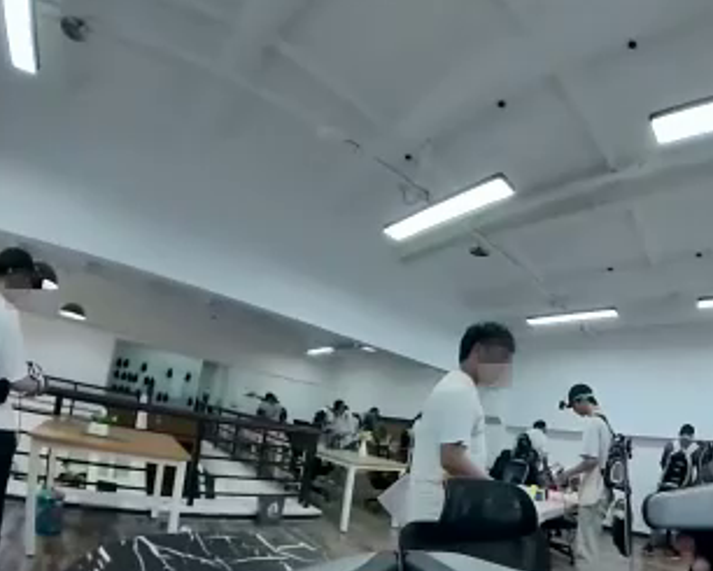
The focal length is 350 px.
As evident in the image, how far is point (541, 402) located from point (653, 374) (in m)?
2.127

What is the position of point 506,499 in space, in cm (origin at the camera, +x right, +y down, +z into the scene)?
(46.6, 65.1, 88.7)

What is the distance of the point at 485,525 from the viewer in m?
0.827

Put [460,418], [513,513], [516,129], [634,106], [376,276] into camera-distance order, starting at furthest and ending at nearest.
[376,276] → [516,129] → [634,106] → [460,418] → [513,513]

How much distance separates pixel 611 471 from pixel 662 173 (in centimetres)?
292.7

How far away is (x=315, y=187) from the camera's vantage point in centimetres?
460.2

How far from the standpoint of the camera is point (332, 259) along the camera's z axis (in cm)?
480.5

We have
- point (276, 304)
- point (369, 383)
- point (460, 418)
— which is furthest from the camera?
point (369, 383)

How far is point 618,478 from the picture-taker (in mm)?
2021

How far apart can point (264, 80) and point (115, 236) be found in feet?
6.698

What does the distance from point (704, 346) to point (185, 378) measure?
9329mm

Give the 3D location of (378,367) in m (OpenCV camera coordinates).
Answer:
(0.433, 1.627, 6.948)

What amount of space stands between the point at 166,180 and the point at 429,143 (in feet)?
9.100

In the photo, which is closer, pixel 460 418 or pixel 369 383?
pixel 460 418

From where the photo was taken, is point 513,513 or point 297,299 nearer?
point 513,513

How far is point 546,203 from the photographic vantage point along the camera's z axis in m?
3.798

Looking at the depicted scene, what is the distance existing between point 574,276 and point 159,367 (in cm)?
748.8

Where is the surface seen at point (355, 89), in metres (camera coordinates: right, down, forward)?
(-0.040, -1.898, 3.377)

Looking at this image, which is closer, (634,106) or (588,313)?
(634,106)

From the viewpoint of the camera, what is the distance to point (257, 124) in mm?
3870

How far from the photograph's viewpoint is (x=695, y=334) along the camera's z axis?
13.864 feet

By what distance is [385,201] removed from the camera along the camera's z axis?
4629 mm

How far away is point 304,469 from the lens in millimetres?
4187
